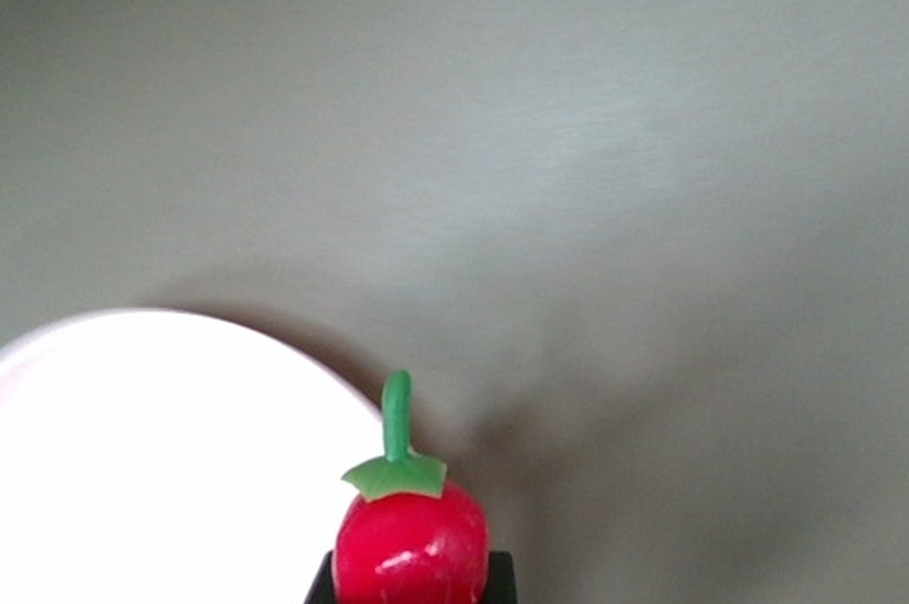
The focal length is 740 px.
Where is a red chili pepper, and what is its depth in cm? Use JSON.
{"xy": [409, 565], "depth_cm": 12.8}
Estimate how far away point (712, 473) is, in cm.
23.8
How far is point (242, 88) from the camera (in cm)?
24.8
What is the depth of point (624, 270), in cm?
23.6
